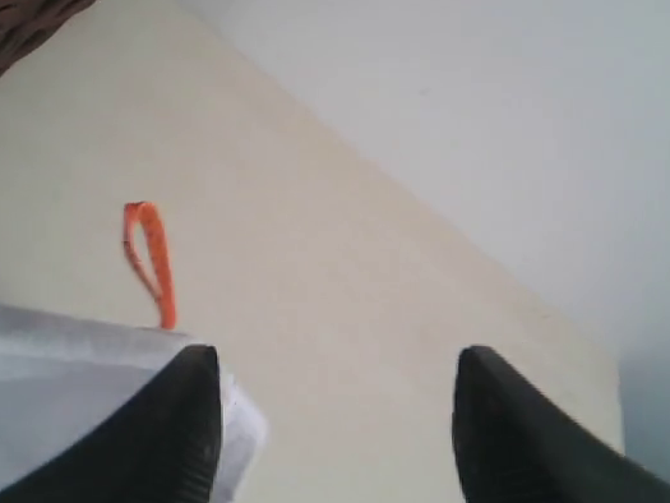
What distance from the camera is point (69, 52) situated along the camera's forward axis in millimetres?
385

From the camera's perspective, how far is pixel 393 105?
473mm

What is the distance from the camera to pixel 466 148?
484 millimetres

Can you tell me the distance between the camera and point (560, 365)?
0.560 metres

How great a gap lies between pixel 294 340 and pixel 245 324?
35mm

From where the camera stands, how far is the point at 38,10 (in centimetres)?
30.2

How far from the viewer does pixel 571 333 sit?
0.594 meters

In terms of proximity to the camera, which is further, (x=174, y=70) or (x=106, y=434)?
(x=174, y=70)

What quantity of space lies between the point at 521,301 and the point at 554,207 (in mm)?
103

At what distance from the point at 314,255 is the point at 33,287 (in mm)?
184

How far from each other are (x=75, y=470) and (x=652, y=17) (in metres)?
0.409

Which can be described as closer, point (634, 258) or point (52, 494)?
point (52, 494)

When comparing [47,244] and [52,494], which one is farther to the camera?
[47,244]

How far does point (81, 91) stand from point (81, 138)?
1.39 inches

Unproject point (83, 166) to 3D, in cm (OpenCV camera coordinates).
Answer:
(-14.3, -4.8, 35.7)

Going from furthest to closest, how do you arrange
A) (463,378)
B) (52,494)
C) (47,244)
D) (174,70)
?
(174,70)
(47,244)
(463,378)
(52,494)

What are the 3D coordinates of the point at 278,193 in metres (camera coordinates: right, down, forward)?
(-0.040, -0.041, 0.443)

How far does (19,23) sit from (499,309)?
412mm

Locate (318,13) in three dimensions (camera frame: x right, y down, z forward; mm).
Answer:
(-12, -167, 433)

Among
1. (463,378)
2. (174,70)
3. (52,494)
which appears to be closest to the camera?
(52,494)

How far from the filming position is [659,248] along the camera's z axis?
1.664ft

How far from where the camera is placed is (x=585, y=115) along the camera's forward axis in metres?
0.437

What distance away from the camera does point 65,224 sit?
1.101 ft
